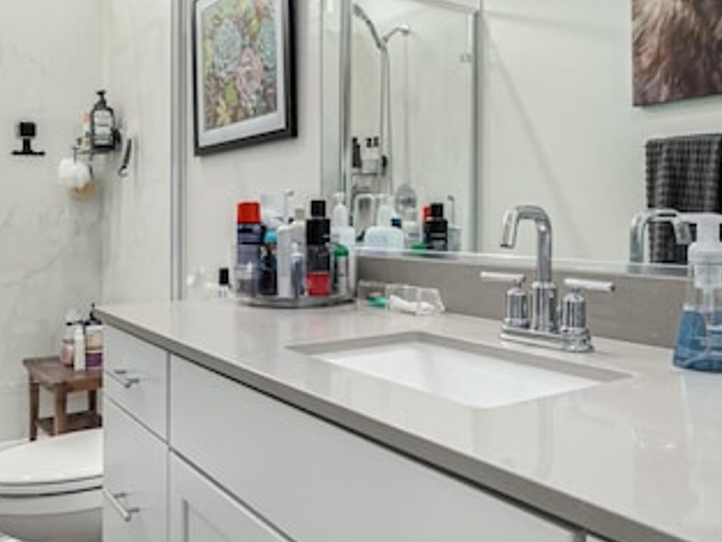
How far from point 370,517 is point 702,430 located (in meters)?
0.31

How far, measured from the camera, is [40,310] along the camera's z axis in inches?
111

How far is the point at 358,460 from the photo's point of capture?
2.28 feet

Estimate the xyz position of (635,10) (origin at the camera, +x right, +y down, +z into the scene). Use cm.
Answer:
(44, -42, 110)

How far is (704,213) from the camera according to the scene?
1007mm

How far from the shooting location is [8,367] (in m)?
2.76

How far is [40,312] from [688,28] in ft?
8.54

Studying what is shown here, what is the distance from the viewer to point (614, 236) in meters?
1.15

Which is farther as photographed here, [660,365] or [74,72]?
[74,72]

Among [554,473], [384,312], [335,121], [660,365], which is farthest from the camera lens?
[335,121]

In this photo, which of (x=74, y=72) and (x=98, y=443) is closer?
(x=98, y=443)

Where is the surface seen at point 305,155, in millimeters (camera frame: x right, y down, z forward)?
(-145, -301, 1756)

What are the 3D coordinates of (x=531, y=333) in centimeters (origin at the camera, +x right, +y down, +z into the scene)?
(25, 9, 108)

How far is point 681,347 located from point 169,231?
1.90 metres

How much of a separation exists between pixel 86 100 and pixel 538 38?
2219 mm

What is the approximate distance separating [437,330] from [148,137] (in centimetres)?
181

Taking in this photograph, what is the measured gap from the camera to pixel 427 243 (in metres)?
1.52

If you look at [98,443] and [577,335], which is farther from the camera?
[98,443]

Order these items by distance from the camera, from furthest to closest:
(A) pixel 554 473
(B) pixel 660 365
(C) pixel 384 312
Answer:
(C) pixel 384 312 > (B) pixel 660 365 > (A) pixel 554 473

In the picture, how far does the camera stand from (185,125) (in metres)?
2.40

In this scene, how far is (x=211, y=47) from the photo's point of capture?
7.05 ft

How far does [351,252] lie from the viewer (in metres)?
1.55

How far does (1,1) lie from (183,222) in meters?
1.29
